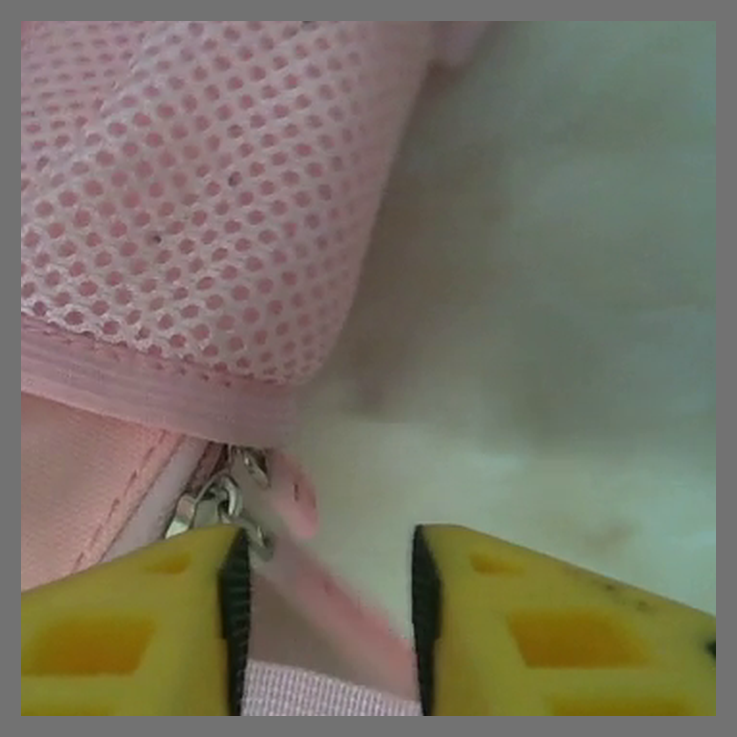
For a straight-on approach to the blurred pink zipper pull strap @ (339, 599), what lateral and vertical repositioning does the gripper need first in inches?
Right: 0.1 inches; down: 2.4 inches.

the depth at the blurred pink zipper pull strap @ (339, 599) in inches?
Roughly 6.4 inches.

